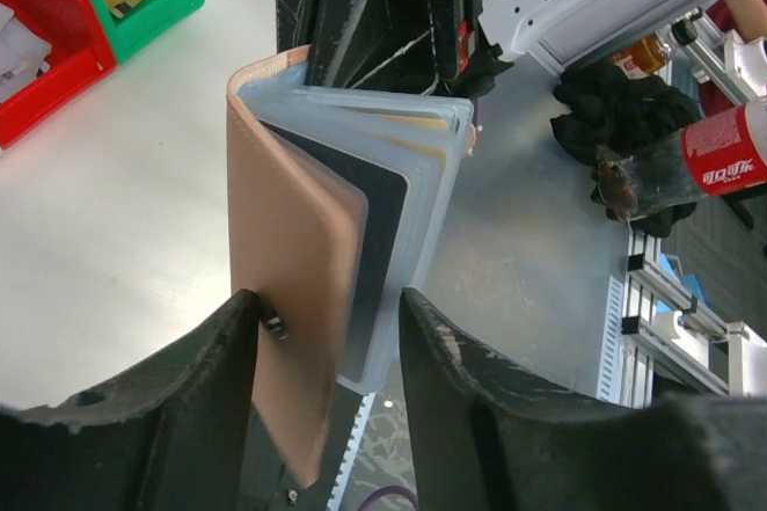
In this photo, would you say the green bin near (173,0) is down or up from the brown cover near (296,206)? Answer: up
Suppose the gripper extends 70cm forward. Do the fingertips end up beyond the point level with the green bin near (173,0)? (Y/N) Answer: Y.
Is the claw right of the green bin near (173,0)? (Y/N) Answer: Y.
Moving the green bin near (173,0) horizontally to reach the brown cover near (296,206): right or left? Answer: right
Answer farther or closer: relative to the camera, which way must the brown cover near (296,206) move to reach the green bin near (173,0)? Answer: farther
